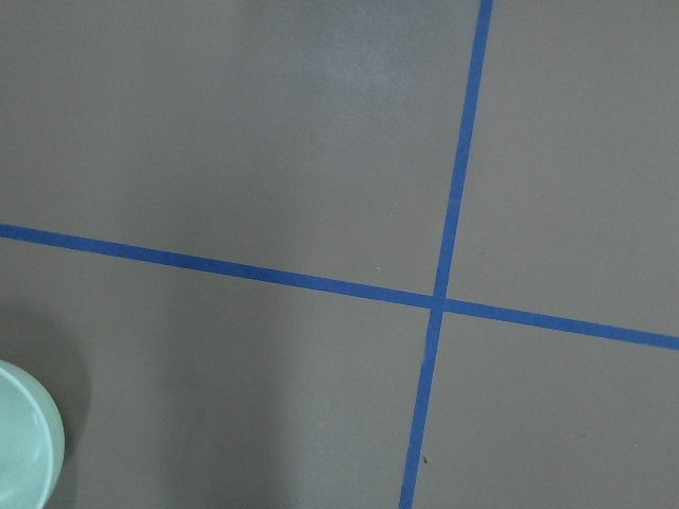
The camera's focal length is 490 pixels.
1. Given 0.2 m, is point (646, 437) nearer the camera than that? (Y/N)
N
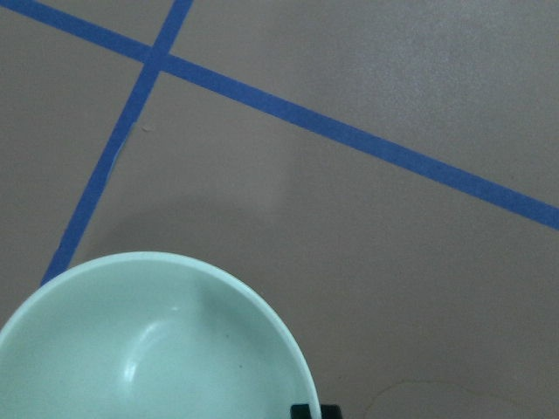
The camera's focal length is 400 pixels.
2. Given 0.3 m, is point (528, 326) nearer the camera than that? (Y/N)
Y
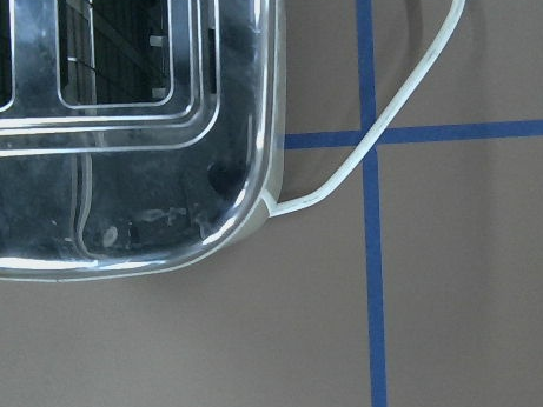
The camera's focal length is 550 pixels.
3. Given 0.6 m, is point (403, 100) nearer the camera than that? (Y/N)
Y
